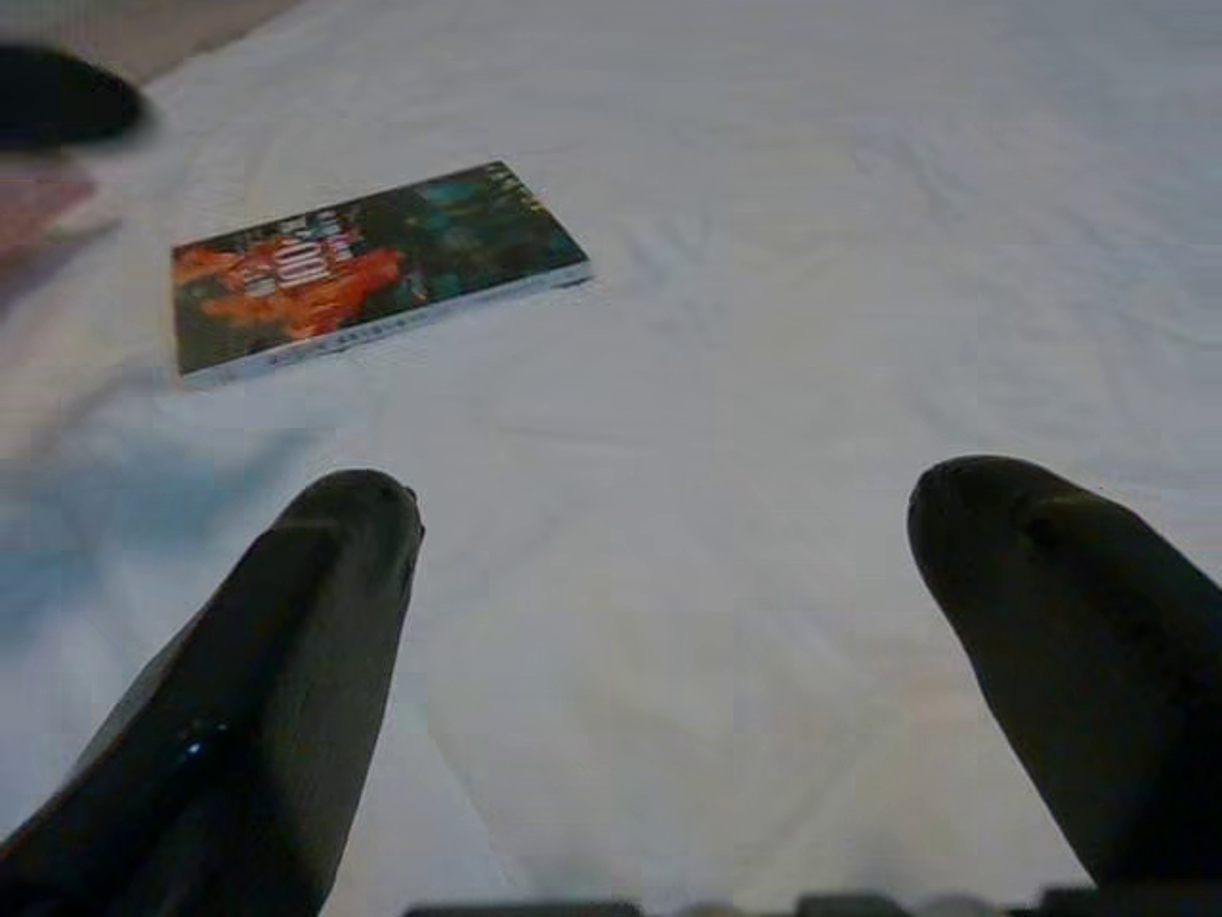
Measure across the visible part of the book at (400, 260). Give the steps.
Real size ≈ 19.9 cm
Edge pixels: (175, 320), (554, 220)
Size in pixels = sqrt((554 - 175)^2 + (320 - 220)^2) = 392 px
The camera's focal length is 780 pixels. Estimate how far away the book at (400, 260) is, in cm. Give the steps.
Distance from the camera = focal length * real size / size in pixels = 780 * 19.9 / 392 = 39.6 cm
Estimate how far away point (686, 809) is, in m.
0.21
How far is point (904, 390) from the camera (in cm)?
31.5
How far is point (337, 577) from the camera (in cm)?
7.4
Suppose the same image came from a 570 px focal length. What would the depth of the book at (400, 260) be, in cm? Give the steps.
Distance from the camera = focal length * real size / size in pixels = 570 * 19.9 / 392 = 28.9 cm
